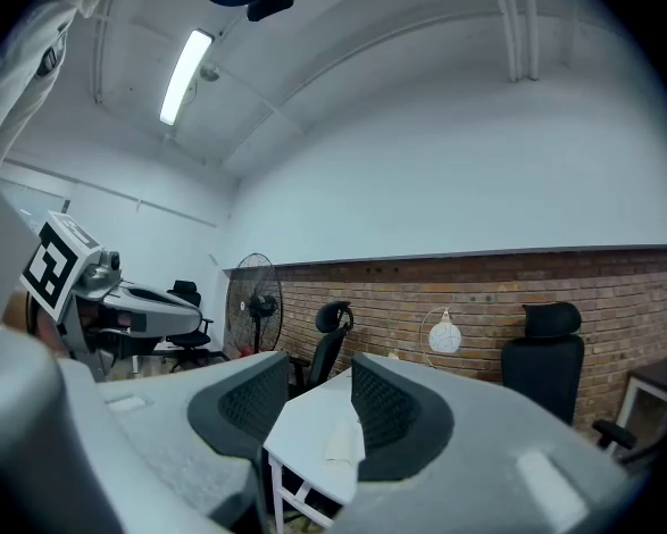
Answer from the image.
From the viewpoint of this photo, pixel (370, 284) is 116.9 cm away.
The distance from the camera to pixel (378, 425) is 6.7 cm.
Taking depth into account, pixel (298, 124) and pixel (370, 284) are 200.3 cm apart.
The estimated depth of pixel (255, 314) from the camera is 119.3 cm.
